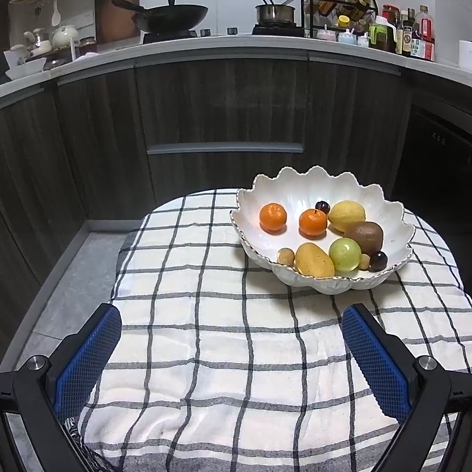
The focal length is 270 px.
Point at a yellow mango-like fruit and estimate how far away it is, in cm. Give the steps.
Position in the image: (314, 259)
Edge pixels: (295, 256), (333, 264)
Size in the image = sqrt((333 - 295)**2 + (264 - 256)**2) = 39 px
True size ~ 5.2 cm
Depth = focal length * true size / size in the image = 270 * 5.2 / 39 = 36.0 cm
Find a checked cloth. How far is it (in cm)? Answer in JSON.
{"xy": [217, 326], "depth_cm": 31.8}
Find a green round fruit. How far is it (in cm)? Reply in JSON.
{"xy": [345, 254], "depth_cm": 34.7}
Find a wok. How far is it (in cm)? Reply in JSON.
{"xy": [172, 15], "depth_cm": 81.3}
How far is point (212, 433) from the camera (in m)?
0.209
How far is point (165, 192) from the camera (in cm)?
109.9
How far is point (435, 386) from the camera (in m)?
0.051
